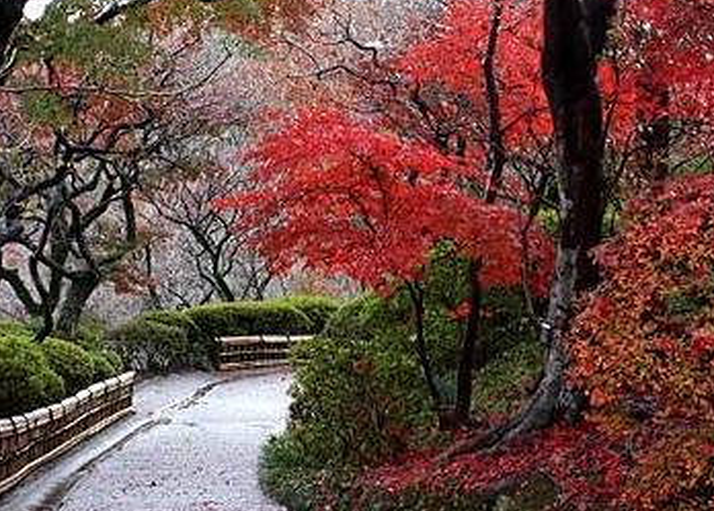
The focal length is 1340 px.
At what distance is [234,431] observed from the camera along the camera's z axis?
2152 centimetres

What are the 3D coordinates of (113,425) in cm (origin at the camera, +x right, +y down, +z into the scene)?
(-396, 278, 2175)

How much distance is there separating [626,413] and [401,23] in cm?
1597

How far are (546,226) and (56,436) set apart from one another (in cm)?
681

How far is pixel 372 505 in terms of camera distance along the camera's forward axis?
12165mm

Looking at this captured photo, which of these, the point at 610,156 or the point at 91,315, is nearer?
the point at 610,156

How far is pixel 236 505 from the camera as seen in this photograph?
14.2 meters

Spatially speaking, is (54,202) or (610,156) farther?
(54,202)

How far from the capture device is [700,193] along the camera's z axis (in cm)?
878

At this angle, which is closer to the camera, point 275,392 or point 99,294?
point 275,392

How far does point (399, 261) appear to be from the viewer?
1214 centimetres

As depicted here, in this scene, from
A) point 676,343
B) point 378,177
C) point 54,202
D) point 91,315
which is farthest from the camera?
point 91,315

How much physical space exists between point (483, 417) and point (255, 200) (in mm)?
3837

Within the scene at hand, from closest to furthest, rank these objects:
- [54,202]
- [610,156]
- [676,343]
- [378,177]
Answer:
[676,343] < [378,177] < [610,156] < [54,202]

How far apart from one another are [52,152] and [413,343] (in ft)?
27.8

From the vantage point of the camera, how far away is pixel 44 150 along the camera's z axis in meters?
22.8

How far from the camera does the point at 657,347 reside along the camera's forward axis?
8.19m

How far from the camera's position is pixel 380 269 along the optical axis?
12.3 meters

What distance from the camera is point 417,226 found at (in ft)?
39.8

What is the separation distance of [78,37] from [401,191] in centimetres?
426

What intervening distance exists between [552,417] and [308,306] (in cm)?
2670

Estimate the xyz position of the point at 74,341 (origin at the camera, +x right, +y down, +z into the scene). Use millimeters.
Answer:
(-5135, 1575, 24188)

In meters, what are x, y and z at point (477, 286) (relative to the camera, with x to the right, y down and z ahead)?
(1.15, 0.29, 13.02)
